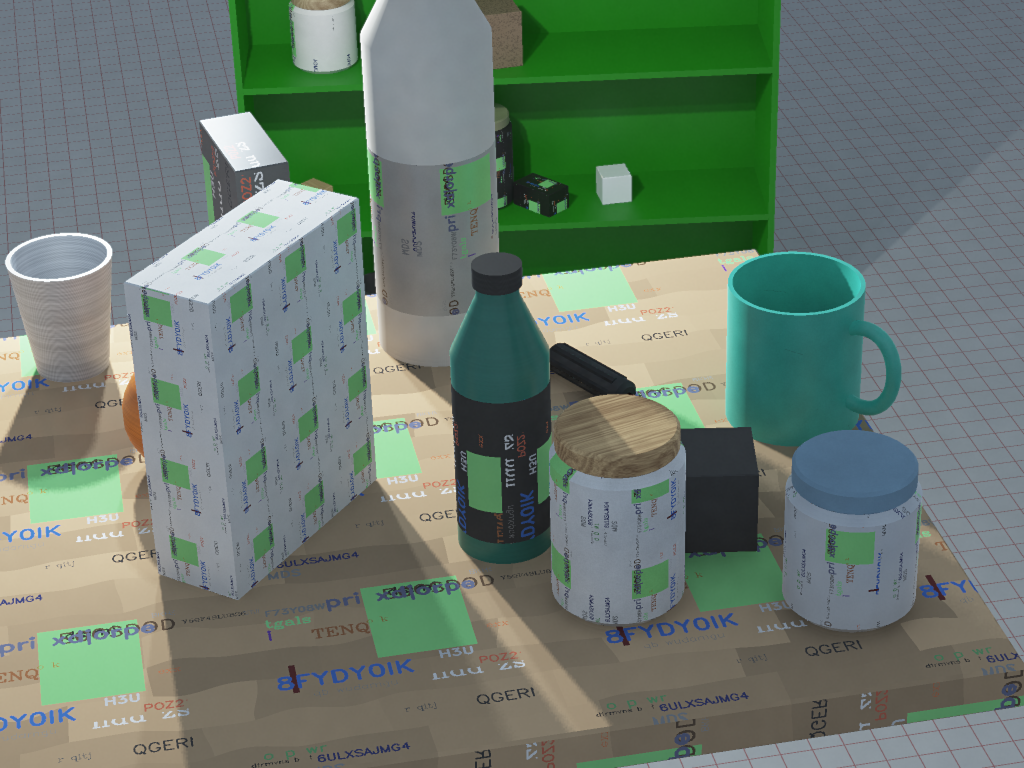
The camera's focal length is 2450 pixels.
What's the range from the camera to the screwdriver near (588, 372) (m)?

Approx. 1.67 metres

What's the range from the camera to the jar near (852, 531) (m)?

Approx. 1.39 metres

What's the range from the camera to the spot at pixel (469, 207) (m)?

Approx. 1.66 metres

